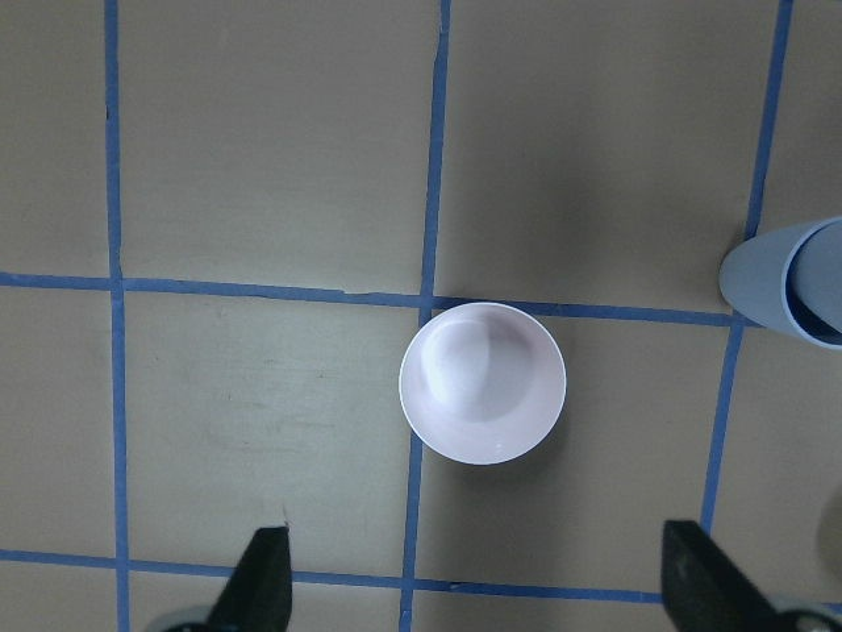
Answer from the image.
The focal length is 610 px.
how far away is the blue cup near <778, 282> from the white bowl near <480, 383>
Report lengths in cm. About 21.5 cm.
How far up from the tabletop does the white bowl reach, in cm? It stands 4.0 cm high.
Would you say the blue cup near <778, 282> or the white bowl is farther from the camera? That would be the white bowl.
